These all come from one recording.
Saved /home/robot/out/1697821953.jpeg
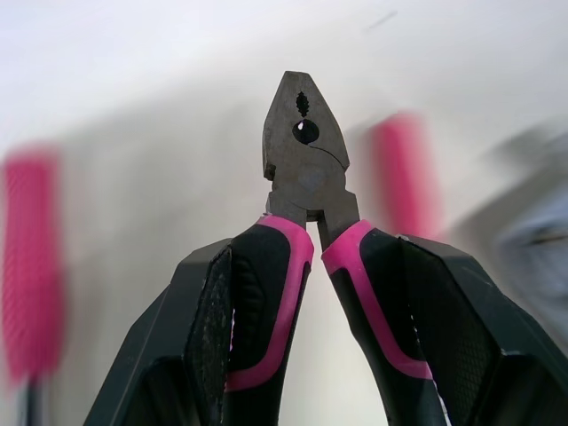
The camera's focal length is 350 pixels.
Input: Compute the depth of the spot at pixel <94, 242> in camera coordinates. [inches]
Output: 6.3 inches
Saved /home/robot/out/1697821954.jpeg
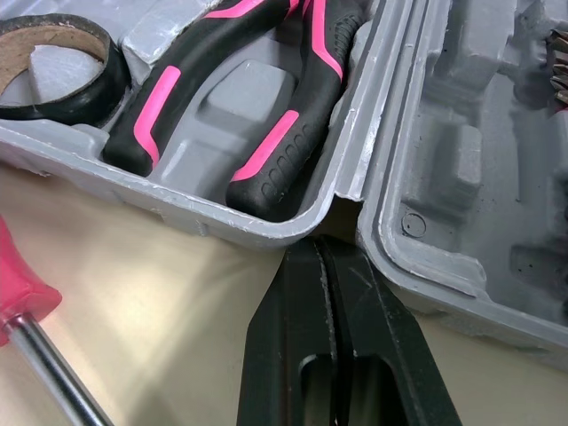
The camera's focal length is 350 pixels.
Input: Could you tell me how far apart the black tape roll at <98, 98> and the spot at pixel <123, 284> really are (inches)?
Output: 2.2 inches
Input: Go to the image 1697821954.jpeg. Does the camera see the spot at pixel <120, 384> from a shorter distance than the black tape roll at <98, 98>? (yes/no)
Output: yes
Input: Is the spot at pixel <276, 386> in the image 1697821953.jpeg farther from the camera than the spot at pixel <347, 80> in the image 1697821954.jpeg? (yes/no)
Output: no
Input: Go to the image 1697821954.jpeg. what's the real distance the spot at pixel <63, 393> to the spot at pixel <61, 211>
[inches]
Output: 1.8 inches
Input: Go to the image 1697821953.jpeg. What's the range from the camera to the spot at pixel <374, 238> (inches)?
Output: 3.7 inches
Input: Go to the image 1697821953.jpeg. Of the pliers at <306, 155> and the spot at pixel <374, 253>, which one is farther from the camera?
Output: the pliers at <306, 155>
